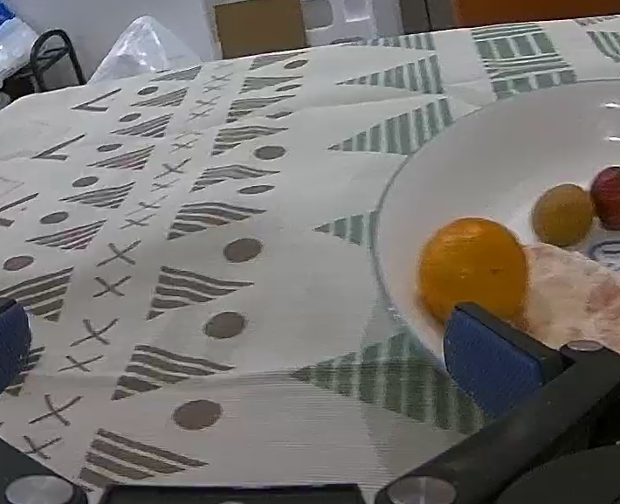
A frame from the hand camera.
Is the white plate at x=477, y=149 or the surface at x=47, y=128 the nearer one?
white plate at x=477, y=149

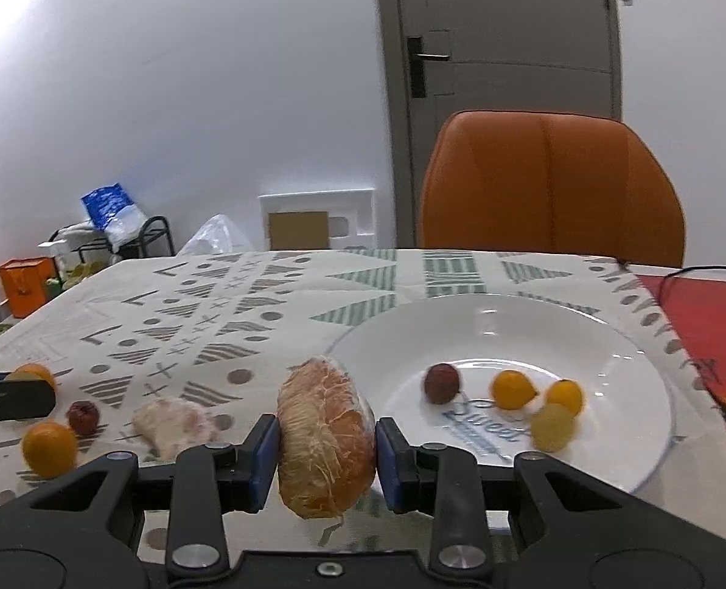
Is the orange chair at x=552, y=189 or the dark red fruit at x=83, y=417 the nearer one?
dark red fruit

